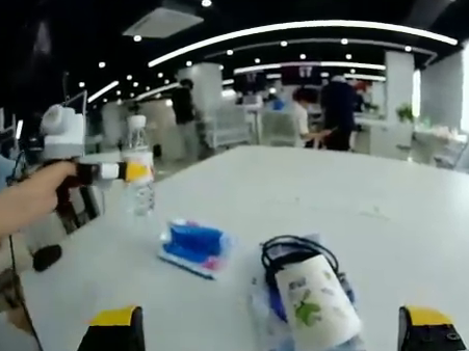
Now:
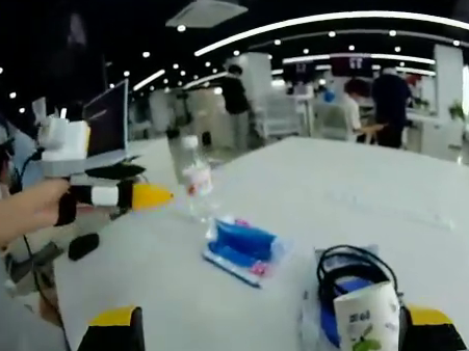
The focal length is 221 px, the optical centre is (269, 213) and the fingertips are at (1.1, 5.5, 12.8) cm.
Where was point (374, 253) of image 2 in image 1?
[315, 241]
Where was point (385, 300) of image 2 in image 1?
[319, 269]
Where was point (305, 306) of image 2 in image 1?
[254, 290]
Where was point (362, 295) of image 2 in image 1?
[297, 266]
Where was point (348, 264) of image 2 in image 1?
[291, 252]
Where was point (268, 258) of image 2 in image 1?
[219, 252]
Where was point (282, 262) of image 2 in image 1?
[232, 255]
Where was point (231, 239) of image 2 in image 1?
[184, 239]
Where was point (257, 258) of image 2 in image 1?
[208, 253]
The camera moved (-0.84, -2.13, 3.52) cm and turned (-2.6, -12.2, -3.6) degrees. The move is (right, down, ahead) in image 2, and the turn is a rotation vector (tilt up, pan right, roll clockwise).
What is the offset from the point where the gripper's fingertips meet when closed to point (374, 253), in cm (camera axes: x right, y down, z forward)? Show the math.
Same point in image 1: (315, 241)
Lens distortion: too large to triangulate
Depth by eye ≈ 28.8 cm
Right of the camera ≈ 15.1 cm
Down from the camera ≈ 5.8 cm
Offset = (right, down, depth) − fingertips = (15.1, 5.8, 28.8) − (1.1, 5.5, 12.8) = (14.0, 0.3, 16.0) cm
If I closed now, would that point be between the fingertips? no
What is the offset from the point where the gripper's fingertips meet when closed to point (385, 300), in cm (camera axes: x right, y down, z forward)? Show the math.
Same point in image 1: (319, 269)
Lens distortion: too large to triangulate
Depth by eye ≈ 14.1 cm
Right of the camera ≈ 8.7 cm
Down from the camera ≈ 6.6 cm
Offset = (right, down, depth) − fingertips = (8.7, 6.6, 14.1) − (1.1, 5.5, 12.8) = (7.6, 1.1, 1.3) cm
If I closed now, would that point be between the fingertips? no
